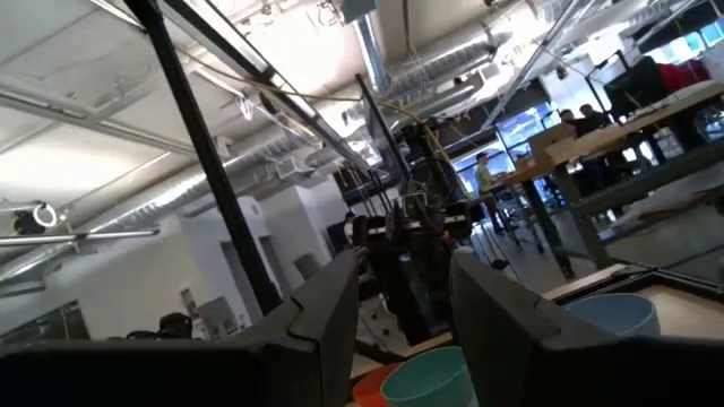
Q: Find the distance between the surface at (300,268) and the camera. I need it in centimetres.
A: 356.1 centimetres
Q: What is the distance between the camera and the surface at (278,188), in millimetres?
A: 5845 millimetres
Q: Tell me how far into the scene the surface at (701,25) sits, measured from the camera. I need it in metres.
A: 4.654 metres
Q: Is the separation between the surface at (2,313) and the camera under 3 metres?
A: no
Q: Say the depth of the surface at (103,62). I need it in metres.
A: 2.729 metres
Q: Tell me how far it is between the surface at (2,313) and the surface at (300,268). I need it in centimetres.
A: 454.9 centimetres
